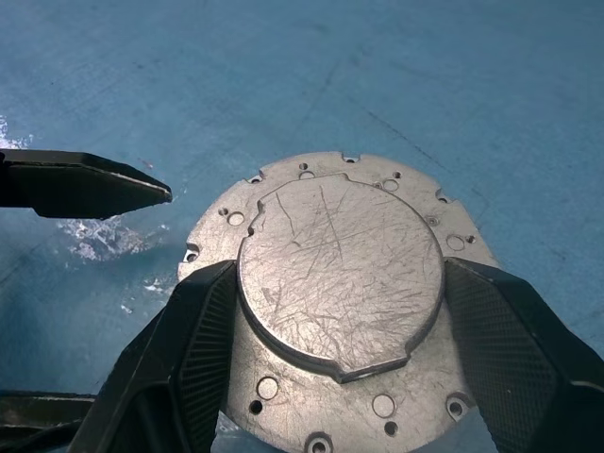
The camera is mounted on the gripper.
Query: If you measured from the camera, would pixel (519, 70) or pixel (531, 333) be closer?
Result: pixel (531, 333)
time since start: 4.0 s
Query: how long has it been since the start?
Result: it's been 4.0 s since the start.
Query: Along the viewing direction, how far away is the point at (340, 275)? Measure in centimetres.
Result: 9.9
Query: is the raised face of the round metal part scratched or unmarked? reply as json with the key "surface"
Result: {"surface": "scratched"}
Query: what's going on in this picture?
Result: a silver disc-shaped metal part with small holes around its rim is between two ridged black gripper fingers, with a worn blue surface behind it and a dark pointed object at the left.
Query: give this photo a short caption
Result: A scratched round metal part sits between black gripper fingers over a blue surface.
